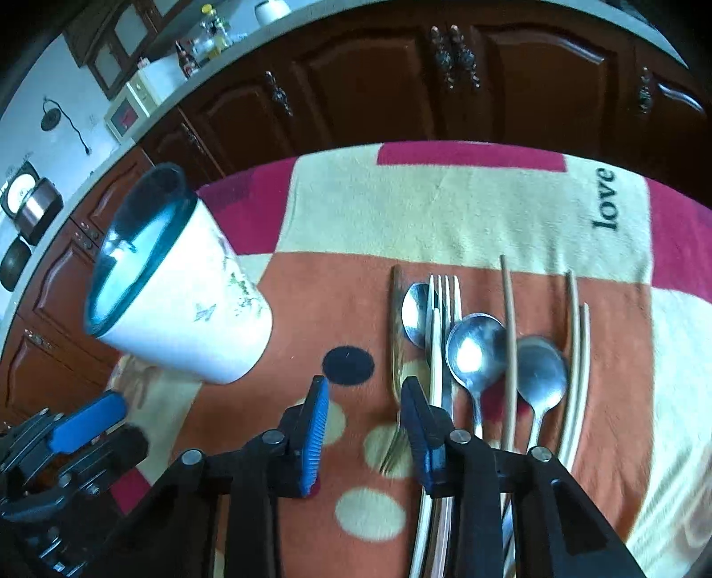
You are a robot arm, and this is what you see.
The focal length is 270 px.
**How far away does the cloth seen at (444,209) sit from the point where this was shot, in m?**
0.19

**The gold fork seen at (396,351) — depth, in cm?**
17

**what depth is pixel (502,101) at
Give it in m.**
0.37

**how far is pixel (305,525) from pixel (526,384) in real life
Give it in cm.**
15

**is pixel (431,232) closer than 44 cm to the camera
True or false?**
true

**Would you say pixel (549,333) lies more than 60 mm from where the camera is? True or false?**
true

